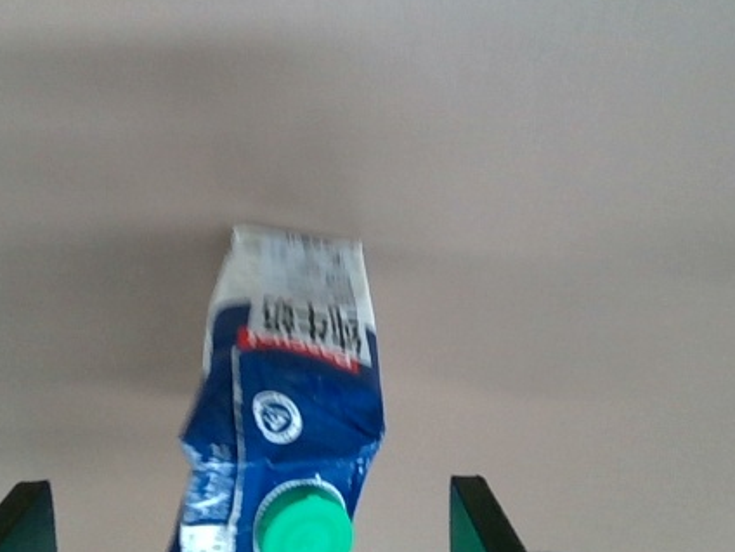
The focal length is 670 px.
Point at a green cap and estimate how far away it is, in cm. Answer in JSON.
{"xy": [305, 535], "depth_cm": 21.7}
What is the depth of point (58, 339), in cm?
41.1
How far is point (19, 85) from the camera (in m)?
0.36
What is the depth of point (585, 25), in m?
0.35
